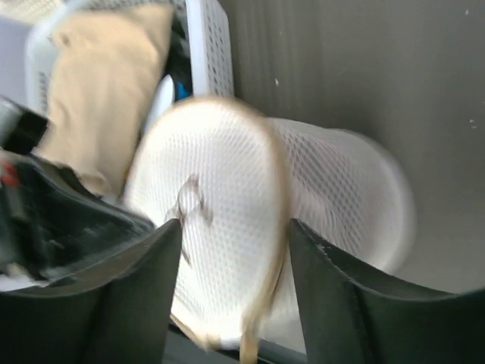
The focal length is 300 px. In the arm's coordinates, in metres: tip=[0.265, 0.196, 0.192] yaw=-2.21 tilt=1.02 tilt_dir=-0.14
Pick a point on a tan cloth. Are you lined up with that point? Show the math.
Tan cloth: at (108, 68)
Going straight down, the gripper lands at: (257, 220)
Gap right in the image ~ -0.239 m
Gap up in the image ~ 0.149 m
Image right, in the arm's axes = (cos(yaw), sin(yaw)) = (cos(-2.21), sin(-2.21)) = (-0.597, -0.803)
Image up, in the arm's axes = (-sin(yaw), cos(yaw)) = (0.803, -0.597)
Move = gap right * image right + gap up * image up = -0.239 * (-0.597, -0.803) + 0.149 * (0.803, -0.597) = (0.262, 0.103) m
Target = tip + move = (0.265, 0.196) + (0.262, 0.103) = (0.527, 0.299) m
Length of the move = sqrt(0.262**2 + 0.103**2) = 0.282 m
Lined up (within 0.02 m)? 0.282 >= 0.02, so no
